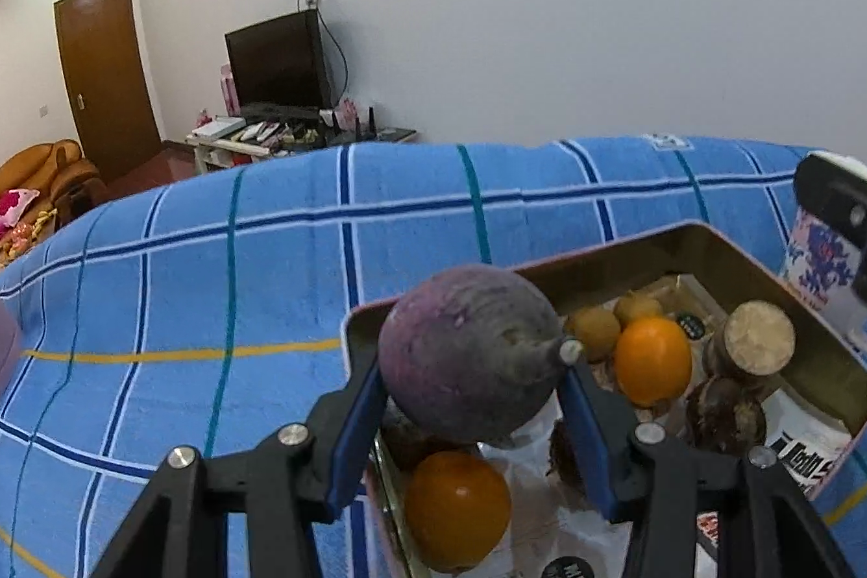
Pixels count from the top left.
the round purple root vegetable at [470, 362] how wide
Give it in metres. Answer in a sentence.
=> The estimated width of the round purple root vegetable at [470, 362] is 0.047 metres.
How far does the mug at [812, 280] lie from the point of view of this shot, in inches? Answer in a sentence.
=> The mug at [812, 280] is at a depth of 6.7 inches.
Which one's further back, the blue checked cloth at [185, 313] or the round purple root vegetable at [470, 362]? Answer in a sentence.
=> Between the round purple root vegetable at [470, 362] and the blue checked cloth at [185, 313], the one that lies farther from the camera is the blue checked cloth.
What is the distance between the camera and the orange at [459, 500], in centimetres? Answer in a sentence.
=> The camera is separated from the orange at [459, 500] by 10.5 centimetres.
